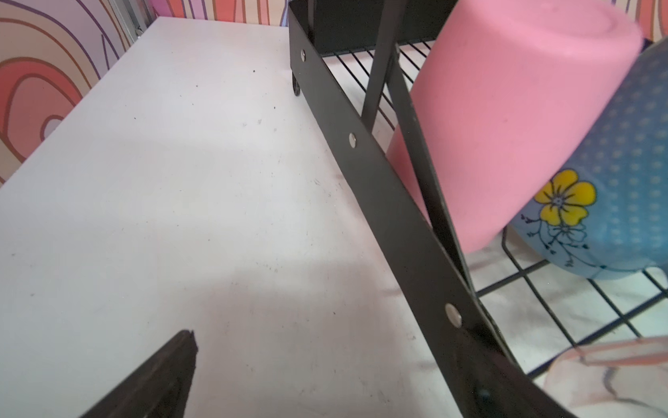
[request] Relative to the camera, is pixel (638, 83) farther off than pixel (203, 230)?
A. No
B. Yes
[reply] A
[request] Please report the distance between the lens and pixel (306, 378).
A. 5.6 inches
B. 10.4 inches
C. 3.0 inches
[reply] A
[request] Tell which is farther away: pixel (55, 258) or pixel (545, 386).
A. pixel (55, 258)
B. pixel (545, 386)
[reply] A
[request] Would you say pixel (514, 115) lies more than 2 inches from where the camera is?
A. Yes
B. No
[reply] A
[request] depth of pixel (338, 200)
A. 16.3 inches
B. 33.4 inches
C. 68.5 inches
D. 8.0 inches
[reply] D
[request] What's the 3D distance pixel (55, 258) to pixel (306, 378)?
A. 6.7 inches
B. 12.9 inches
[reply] A
